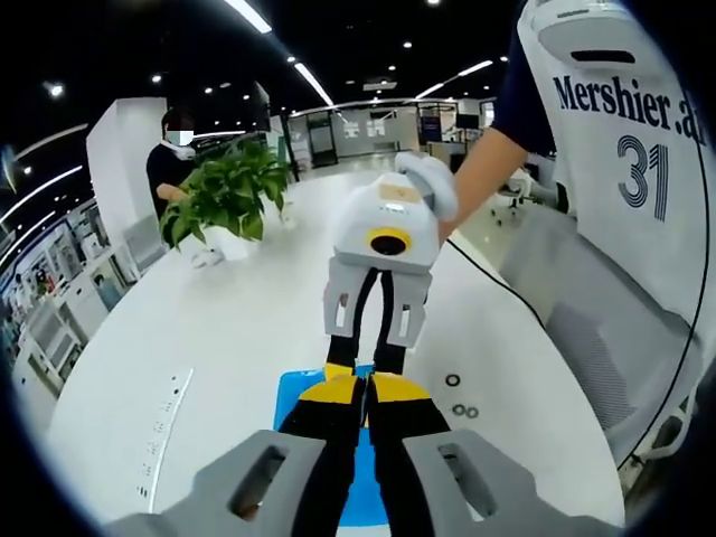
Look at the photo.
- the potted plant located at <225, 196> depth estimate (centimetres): 47.4
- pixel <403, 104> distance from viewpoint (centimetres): 487.0
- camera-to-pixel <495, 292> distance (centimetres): 37.5
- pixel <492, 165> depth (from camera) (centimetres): 26.8
